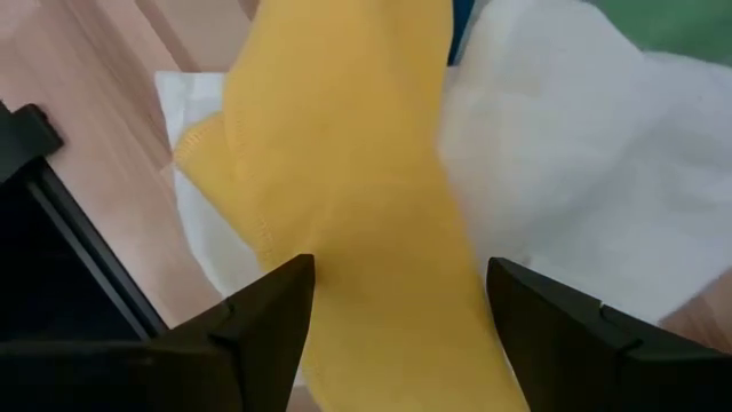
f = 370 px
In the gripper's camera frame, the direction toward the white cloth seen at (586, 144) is up.
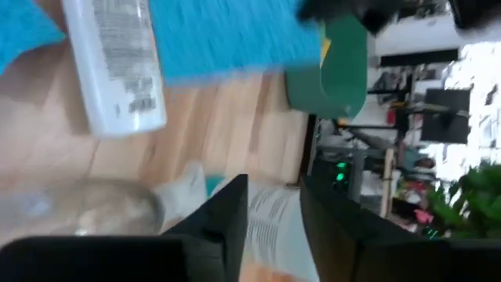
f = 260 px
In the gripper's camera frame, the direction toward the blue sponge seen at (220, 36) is up.
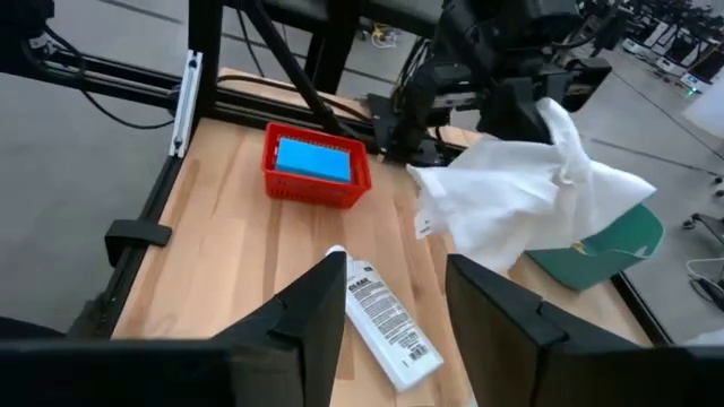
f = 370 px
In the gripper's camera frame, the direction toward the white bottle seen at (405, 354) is down.
